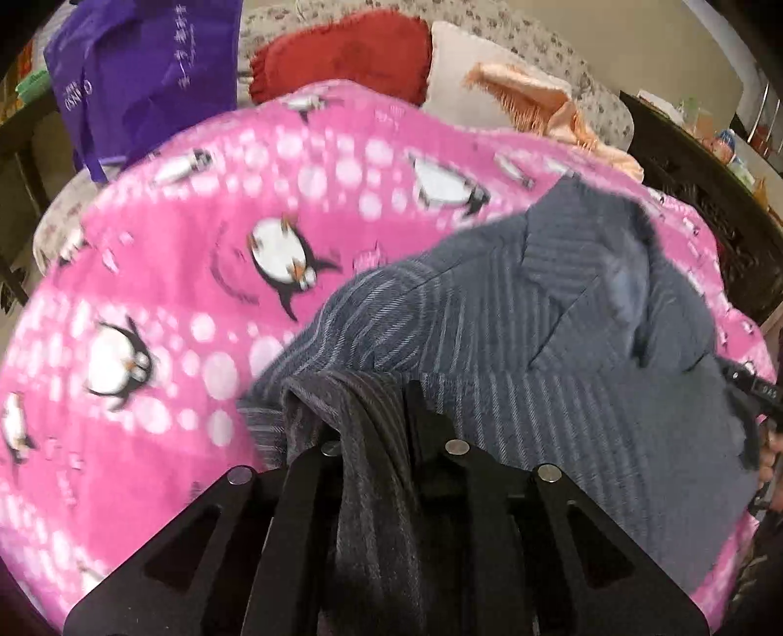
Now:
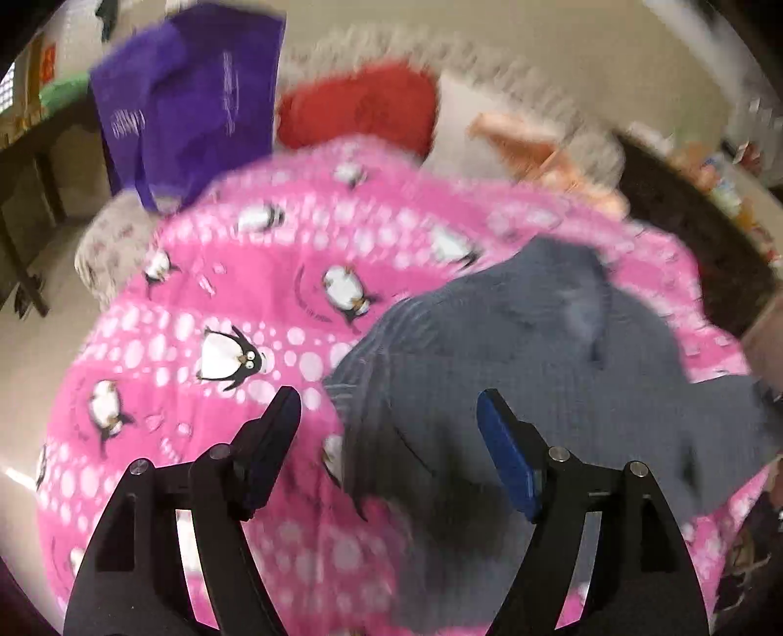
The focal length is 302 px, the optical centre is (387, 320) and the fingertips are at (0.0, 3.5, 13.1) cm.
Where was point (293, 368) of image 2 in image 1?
[195, 379]
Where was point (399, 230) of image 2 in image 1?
[365, 165]
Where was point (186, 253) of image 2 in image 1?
[100, 223]
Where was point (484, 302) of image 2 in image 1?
[492, 270]
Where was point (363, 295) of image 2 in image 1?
[307, 261]
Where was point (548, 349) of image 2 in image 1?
[582, 341]
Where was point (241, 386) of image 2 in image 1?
[129, 406]
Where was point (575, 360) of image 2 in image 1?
[617, 356]
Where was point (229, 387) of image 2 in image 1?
[117, 406]
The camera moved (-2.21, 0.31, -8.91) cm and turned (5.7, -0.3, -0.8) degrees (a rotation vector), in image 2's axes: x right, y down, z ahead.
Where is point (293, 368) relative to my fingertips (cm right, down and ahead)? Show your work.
Same point in image 1: (195, 379)
Lens distortion: too large to triangulate
Depth by eye ≈ 20.2 cm
Right of the camera ≈ -6.6 cm
Down from the camera ≈ 3.4 cm
Offset = (right, down, depth) − fingertips = (-6.6, 3.4, 20.2) − (0.0, 3.5, 13.1) = (-6.6, -0.1, 7.1) cm
Would closing now pinch that exact spot? no
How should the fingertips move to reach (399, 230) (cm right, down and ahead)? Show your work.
Same point in image 1: (365, 165)
Lens distortion: large, but it has little effect on this depth
With the camera's turn undone = (365, 165) rotated by (-5.7, 0.3, 0.8) degrees = (369, 201)
Parallax in x = 369 − 399 = -30 px
Pixels from centre = 369 − 387 = -18 px
Depth = (focal length × move right − pixels from centre × move ahead) ÷ parallax = (302 × (-2.21) − (-18) × (-8.91)) ÷ (-30) = (-667.42 − 160.38) ÷ (-30) = -827.8 ÷ (-30) = 27.6 cm
Right of the camera ≈ 1.1 cm
Down from the camera ≈ -8.5 cm
Offset = (right, down, depth) − fingertips = (1.1, -8.5, 27.6) − (0.0, 3.5, 13.1) = (1.1, -12.0, 14.5) cm
Would closing now pinch that exact spot? no
